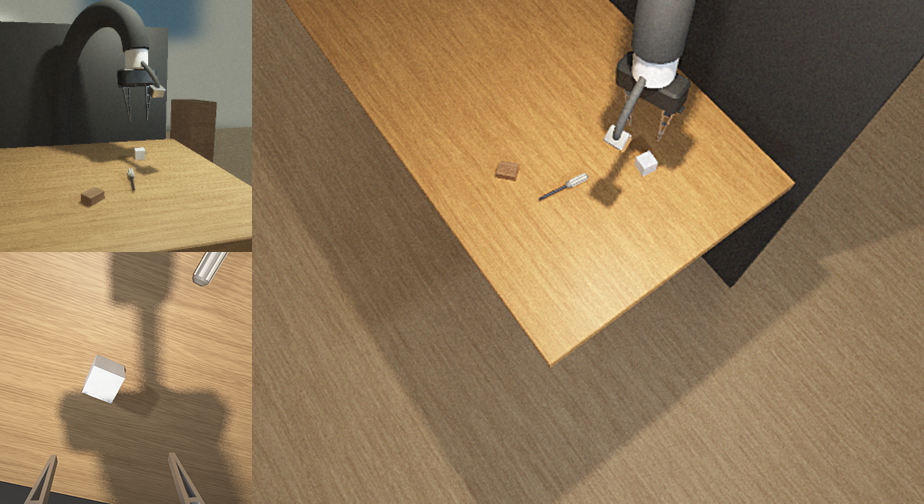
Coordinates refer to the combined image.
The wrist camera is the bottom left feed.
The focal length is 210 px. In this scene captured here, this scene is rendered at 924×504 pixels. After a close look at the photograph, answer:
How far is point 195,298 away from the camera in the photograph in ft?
0.657

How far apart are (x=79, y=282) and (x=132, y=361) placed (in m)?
0.093

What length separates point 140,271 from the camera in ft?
0.614

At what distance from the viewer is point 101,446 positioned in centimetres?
28.0

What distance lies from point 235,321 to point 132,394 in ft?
0.422

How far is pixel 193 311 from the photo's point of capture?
205 millimetres

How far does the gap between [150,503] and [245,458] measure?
0.524ft

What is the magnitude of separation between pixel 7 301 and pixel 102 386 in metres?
0.122

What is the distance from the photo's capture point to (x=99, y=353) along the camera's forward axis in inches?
8.67

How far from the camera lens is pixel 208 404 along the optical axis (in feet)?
0.839

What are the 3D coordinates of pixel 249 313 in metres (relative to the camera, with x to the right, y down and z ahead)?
(0.117, -0.062, 0.209)

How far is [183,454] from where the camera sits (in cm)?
29.2

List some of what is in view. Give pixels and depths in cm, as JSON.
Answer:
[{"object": "cube", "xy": [104, 379], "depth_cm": 19.9}]

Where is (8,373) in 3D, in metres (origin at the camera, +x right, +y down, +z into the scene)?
(-0.131, -0.004, 0.226)

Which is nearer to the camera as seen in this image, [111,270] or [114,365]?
[111,270]

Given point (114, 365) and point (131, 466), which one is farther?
point (131, 466)

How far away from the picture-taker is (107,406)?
251mm

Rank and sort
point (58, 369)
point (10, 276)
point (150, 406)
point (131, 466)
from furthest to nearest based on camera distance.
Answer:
point (131, 466), point (150, 406), point (58, 369), point (10, 276)
